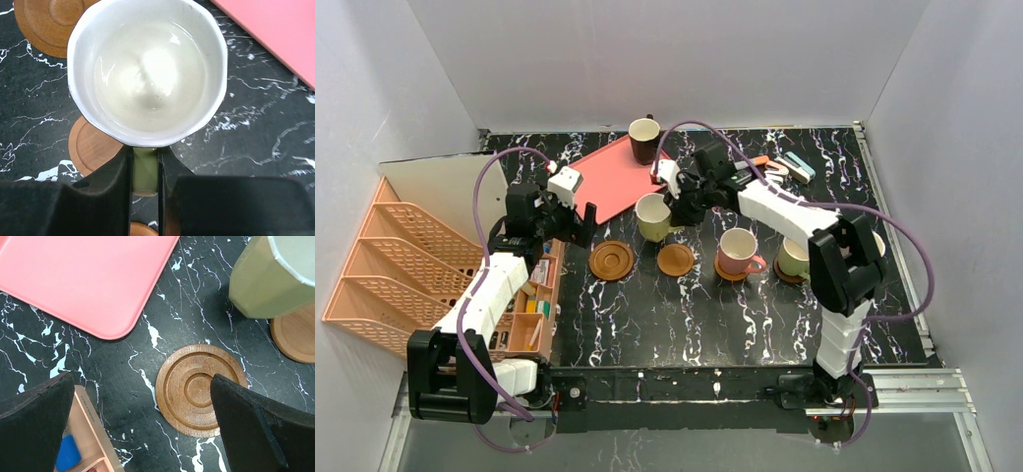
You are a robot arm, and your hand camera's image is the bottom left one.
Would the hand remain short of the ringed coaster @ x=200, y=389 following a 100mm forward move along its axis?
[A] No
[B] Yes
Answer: A
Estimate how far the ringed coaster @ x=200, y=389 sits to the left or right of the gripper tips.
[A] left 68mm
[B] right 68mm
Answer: B
